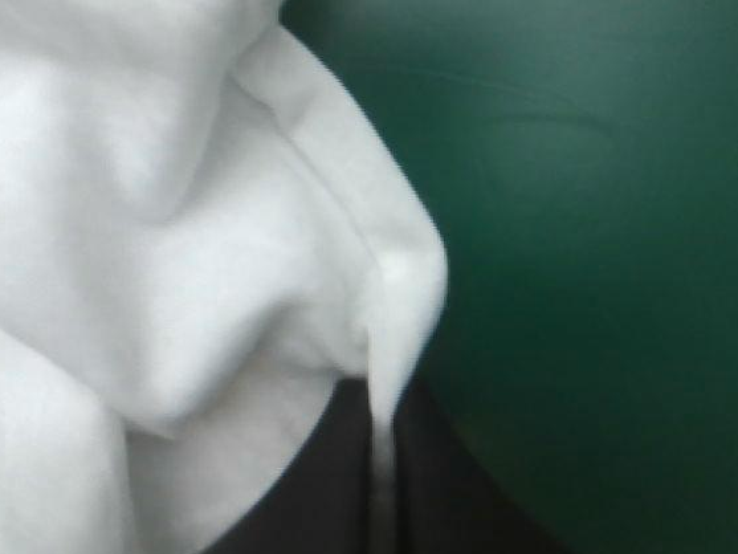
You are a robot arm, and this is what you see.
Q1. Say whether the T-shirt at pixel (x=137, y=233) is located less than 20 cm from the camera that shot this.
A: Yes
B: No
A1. A

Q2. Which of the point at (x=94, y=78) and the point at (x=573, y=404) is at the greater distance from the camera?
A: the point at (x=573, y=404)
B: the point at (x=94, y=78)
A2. A

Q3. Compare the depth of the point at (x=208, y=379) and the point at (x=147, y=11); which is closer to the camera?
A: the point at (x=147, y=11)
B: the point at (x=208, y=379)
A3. A

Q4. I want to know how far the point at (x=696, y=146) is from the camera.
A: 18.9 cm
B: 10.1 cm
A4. B

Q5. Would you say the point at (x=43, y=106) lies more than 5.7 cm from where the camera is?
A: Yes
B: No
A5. A

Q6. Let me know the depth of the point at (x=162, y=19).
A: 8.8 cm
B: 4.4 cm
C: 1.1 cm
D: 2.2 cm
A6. A

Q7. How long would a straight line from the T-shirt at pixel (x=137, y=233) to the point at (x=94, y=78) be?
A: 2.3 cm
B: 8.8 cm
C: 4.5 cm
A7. A

